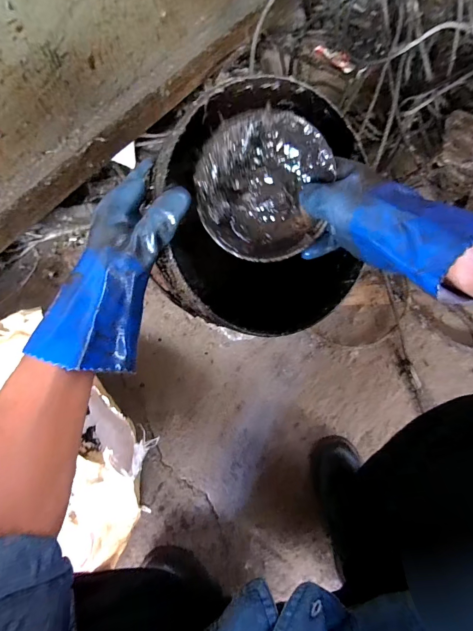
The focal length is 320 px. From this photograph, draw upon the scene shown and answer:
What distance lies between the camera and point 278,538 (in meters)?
0.615

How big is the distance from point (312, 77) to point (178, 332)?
94.8 centimetres

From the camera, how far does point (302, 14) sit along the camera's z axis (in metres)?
1.097

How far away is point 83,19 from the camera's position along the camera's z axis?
0.600 m

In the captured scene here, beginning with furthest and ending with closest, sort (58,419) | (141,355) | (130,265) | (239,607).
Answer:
(141,355) → (130,265) → (58,419) → (239,607)

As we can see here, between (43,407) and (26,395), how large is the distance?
0.016 m

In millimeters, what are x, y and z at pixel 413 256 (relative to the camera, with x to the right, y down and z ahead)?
(138, -46, 249)

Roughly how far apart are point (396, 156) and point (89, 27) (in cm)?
77.6

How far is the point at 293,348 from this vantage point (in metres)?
0.725

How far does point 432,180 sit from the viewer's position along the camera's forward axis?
2.939 feet

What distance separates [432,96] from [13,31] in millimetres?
1005

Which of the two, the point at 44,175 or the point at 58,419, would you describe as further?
the point at 44,175

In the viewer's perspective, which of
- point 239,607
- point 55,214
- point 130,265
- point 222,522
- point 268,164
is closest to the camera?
point 239,607

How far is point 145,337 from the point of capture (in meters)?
0.729

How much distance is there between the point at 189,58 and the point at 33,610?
100.7cm

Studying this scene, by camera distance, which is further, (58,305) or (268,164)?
(268,164)

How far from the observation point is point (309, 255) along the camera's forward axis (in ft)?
1.239

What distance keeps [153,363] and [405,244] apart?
58.4cm

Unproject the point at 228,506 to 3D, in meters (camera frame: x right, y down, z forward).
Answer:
(-0.016, 0.381, 0.626)

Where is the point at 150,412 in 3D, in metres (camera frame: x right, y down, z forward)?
(-0.186, 0.209, 0.685)

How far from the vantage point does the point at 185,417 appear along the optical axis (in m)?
0.681

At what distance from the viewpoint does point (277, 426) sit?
68.0 centimetres

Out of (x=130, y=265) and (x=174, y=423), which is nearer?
(x=130, y=265)
